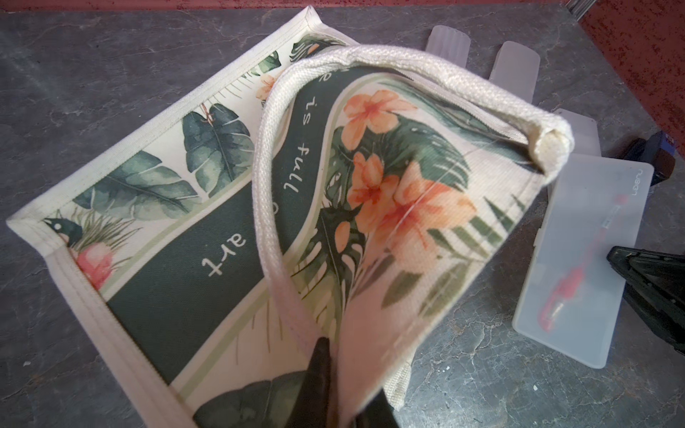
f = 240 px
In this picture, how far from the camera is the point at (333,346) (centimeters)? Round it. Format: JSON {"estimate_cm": 9}
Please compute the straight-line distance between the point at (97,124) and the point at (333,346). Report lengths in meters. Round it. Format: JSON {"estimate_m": 0.43}
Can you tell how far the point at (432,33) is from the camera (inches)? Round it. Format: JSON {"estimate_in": 18}
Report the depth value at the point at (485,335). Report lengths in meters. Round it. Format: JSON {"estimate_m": 0.28}
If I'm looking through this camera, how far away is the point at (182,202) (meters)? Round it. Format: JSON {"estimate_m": 0.28}
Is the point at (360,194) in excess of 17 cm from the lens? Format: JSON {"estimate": false}
